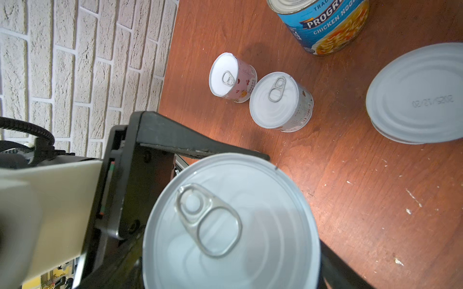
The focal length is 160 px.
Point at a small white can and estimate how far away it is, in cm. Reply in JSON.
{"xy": [282, 101], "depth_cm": 22.3}
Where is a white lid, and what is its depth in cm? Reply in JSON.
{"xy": [399, 102], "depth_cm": 14.5}
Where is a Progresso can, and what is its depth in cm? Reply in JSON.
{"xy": [323, 23], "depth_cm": 17.6}
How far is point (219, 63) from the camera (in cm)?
31.2
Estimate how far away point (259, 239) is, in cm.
7.0
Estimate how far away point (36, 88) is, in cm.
45.9
